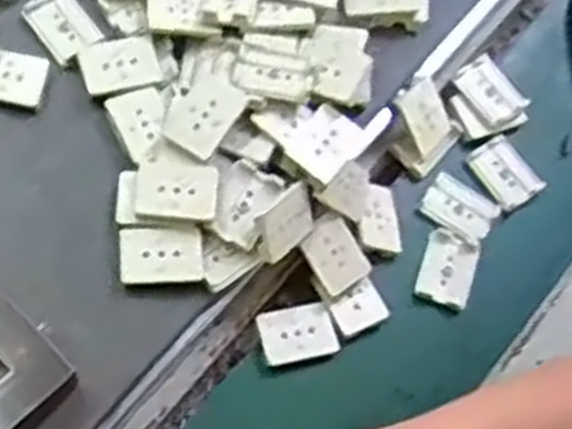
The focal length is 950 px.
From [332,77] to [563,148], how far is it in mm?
150

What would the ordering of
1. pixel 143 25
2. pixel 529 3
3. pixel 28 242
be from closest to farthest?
pixel 28 242 < pixel 143 25 < pixel 529 3

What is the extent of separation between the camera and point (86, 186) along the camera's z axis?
44.8cm

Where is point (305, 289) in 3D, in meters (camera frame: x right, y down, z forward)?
(0.010, 0.039, 0.491)

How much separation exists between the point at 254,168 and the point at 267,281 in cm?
6.0

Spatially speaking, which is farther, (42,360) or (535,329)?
(535,329)

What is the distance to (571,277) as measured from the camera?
51.8cm

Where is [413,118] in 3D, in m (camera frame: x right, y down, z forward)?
(0.065, -0.049, 0.512)

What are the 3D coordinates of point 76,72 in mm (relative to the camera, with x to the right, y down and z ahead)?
(-103, -69, 467)

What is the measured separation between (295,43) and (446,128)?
98mm

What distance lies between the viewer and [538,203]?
52.8cm

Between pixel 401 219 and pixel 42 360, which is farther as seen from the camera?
pixel 401 219

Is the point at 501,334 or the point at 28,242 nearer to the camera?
the point at 28,242

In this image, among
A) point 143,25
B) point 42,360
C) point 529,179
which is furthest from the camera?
point 529,179

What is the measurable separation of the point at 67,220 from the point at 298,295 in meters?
0.127

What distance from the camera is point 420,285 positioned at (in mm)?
504

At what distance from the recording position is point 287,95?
46.3cm

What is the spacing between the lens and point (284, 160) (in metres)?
0.467

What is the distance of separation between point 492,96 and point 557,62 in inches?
2.15

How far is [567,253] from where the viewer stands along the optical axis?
1.709ft

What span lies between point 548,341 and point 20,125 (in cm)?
28.9

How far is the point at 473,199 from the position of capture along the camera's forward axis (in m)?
0.525

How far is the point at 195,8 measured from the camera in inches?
19.00
